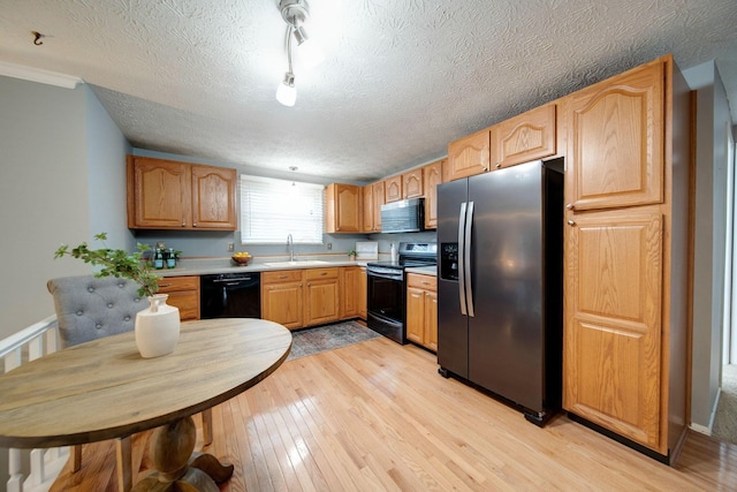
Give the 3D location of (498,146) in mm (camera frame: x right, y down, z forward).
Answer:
(1019, -779, 2055)

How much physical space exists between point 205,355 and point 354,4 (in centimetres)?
168

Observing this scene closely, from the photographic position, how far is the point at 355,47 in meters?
1.47

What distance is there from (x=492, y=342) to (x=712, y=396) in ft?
4.51

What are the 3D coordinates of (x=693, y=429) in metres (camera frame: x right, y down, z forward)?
(2.07, 1.17, 1.66)

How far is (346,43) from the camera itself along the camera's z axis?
1439 mm

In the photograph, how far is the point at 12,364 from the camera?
122 centimetres

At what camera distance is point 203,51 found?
150cm

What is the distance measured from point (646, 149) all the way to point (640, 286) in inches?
28.8

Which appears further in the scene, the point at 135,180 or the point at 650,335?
the point at 135,180

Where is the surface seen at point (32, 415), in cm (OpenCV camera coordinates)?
(-88, 45, 69)

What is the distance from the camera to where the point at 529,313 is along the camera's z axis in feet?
5.70

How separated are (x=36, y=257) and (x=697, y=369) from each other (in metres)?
4.25

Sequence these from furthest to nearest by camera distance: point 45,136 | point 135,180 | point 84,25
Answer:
point 135,180 > point 45,136 > point 84,25

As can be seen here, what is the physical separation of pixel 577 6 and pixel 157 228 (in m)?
3.90

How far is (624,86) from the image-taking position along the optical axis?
4.75 feet

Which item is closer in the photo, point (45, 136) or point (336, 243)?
point (45, 136)

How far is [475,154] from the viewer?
2.21m

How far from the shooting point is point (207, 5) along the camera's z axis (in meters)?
1.20

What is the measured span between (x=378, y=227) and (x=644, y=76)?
118 inches

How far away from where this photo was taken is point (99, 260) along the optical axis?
39.6 inches

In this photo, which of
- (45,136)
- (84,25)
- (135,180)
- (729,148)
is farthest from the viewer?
(135,180)
